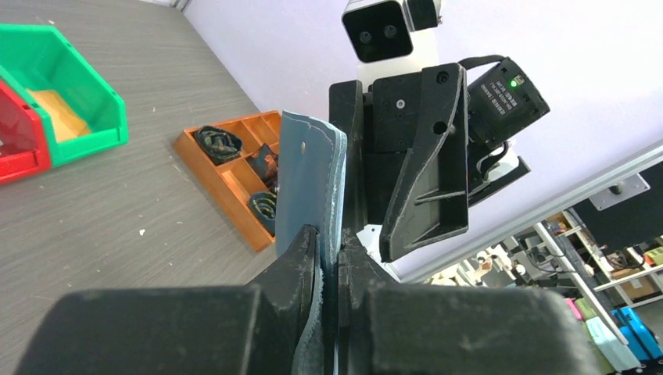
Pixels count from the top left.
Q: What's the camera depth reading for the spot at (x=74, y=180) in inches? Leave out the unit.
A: 18.2
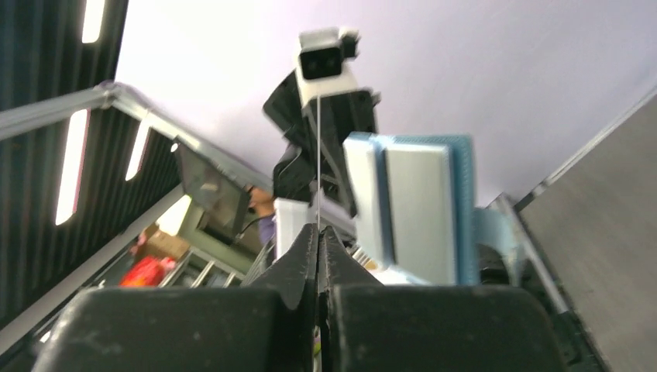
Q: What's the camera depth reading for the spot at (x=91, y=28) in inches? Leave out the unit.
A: 82.0
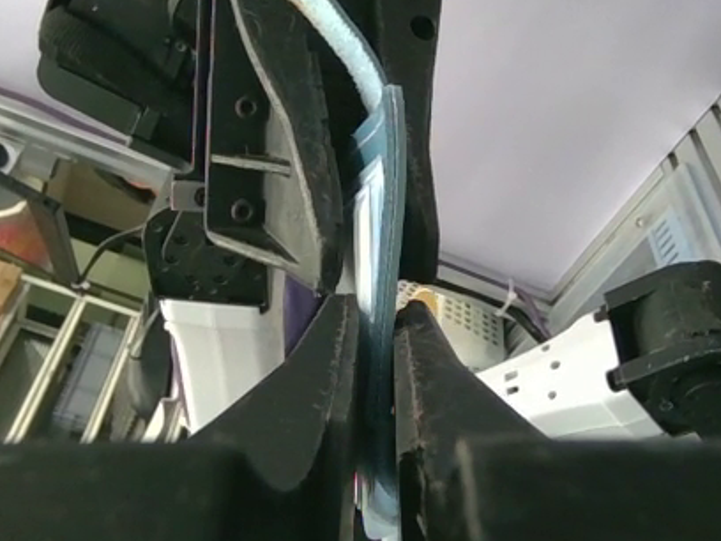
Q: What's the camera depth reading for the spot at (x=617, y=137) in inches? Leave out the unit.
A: 27.2
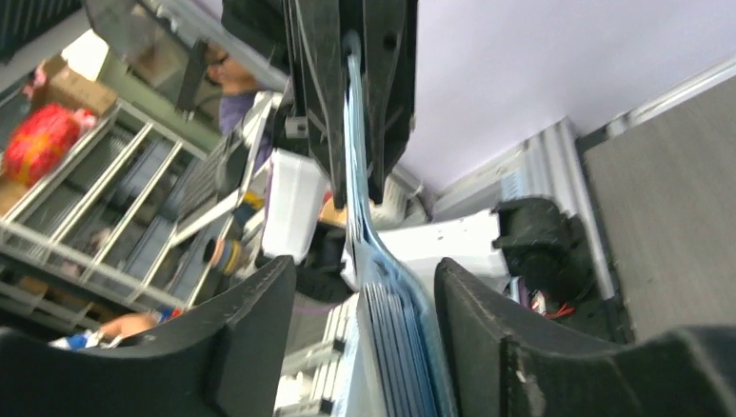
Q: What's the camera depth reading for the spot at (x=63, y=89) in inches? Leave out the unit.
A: 136.5
